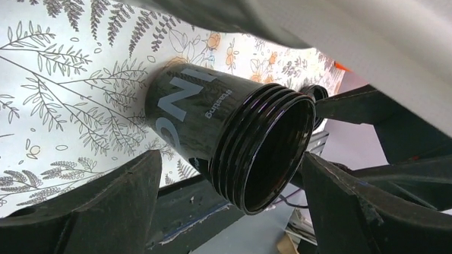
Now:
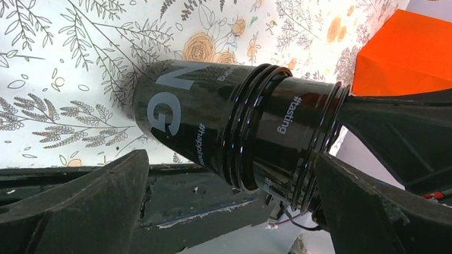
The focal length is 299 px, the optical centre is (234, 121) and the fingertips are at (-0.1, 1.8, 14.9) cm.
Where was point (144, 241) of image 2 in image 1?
out of view
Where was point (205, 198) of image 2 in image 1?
[202, 204]
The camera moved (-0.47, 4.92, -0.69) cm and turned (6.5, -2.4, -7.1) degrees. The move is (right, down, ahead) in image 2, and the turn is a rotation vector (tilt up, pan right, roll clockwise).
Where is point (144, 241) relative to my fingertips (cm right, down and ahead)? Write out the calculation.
Same point in image 1: out of view, so can't triangulate
Depth by eye ≈ 32.8 cm
Right of the camera = (x - centre x) · depth / focal length = (144 - 234) · 32.8 / 299 = -9.9 cm
Down from the camera = (y - centre y) · depth / focal length = (241 - 121) · 32.8 / 299 = 13.2 cm
From the fingertips = (right, down, depth) - fingertips = (-9.9, 13.2, 32.8) - (-0.1, 1.8, 14.9) = (-9.8, 11.4, 17.9) cm
If I closed now, would that point be between the fingertips? no
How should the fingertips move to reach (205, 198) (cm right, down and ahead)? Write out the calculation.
Same point in image 1: (202, 204)
Lens distortion: small
With the camera's turn undone = (202, 204) rotated by (-6.5, 2.4, 7.1) degrees = (201, 237)
Shift in y = 237 - 198 = 39 px
Pixels from centre = 237 - 121 = 116 px
Depth = (focal length · move down - pixels from centre · move ahead) / shift = (299 · 4.92 - 116 · (-0.69)) / 39 = (1471.08 - (-80.04)) / 39 = 1551.12 / 39 = 39.8 cm
Right of the camera = (x - centre x) · depth / focal length = (205 - 234) · 39.8 / 299 = -3.9 cm
Down from the camera = (y - centre y) · depth / focal length = (198 - 121) · 39.8 / 299 = 10.2 cm
From the fingertips = (right, down, depth) - fingertips = (-3.9, 10.2, 39.8) - (-0.1, 1.8, 14.9) = (-3.8, 8.4, 24.9) cm
If I closed now, would that point be between the fingertips? no
